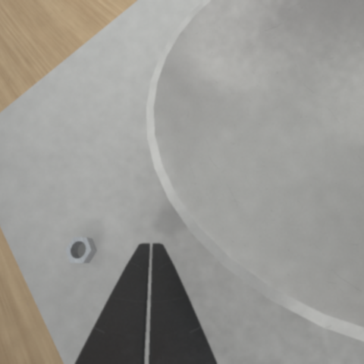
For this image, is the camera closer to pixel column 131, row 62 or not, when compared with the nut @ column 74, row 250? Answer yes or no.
no

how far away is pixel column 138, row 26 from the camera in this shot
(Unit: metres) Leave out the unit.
0.173

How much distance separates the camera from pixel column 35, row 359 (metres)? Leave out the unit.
0.108

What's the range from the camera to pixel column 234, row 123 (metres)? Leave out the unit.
0.129

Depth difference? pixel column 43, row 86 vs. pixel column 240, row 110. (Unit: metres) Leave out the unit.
0.037

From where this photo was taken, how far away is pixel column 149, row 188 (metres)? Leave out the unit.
0.129

